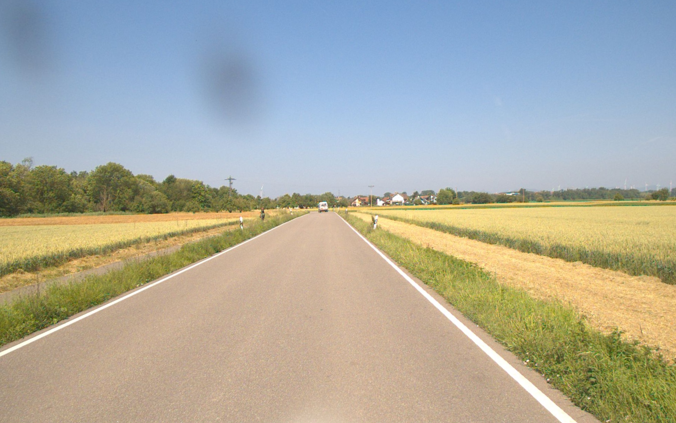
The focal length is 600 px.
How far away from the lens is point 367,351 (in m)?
6.39

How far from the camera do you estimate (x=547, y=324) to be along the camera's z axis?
23.2 feet

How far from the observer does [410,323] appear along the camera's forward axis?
806 centimetres

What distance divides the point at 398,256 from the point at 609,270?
5.98m

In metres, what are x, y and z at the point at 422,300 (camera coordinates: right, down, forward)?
(1.40, 1.40, 9.91)

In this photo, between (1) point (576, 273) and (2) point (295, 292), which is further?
(1) point (576, 273)

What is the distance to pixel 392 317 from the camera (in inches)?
335

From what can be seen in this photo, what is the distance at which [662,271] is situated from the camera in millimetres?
15261

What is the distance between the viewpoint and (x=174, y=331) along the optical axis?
7694mm

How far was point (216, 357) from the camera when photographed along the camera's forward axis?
249 inches

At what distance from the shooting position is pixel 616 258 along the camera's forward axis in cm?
1762

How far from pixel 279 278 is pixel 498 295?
18.4ft

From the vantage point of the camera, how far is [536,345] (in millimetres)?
6161

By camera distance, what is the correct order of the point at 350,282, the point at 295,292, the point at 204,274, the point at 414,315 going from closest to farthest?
the point at 414,315
the point at 295,292
the point at 350,282
the point at 204,274

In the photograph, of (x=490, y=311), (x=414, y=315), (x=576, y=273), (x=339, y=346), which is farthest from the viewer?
(x=576, y=273)

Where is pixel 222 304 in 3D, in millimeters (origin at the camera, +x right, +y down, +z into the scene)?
(-1881, 1439, 9787)

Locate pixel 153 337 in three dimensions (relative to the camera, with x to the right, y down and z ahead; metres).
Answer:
(-2.24, 1.46, 7.33)

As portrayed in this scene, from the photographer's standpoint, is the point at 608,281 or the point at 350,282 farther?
the point at 608,281

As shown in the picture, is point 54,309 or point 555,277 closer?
point 54,309

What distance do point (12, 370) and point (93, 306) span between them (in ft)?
13.4

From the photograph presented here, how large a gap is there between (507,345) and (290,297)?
14.3 feet

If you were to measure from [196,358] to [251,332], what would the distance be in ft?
4.10

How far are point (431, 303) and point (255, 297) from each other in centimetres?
302
